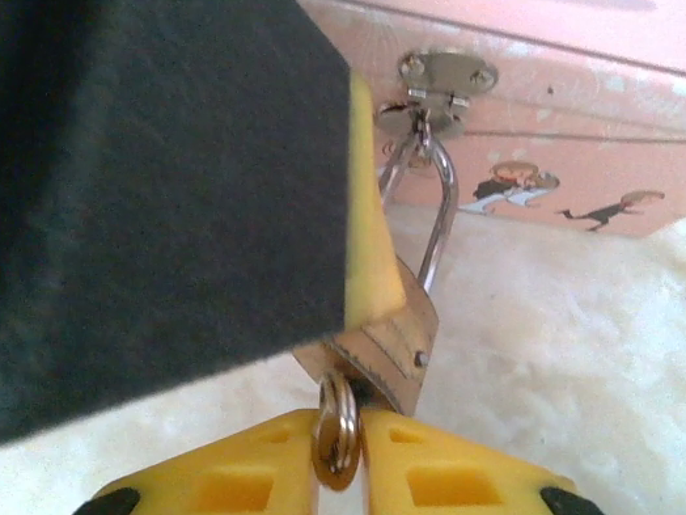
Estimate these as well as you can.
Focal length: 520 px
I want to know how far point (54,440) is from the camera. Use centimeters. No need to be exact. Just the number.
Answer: 14
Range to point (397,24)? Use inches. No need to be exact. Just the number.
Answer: 4
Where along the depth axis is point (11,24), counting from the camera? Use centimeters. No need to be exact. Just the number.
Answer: 4
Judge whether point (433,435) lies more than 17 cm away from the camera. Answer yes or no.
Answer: No
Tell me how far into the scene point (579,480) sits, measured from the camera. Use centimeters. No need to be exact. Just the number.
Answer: 17
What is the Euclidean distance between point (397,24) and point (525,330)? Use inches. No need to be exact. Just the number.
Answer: 5
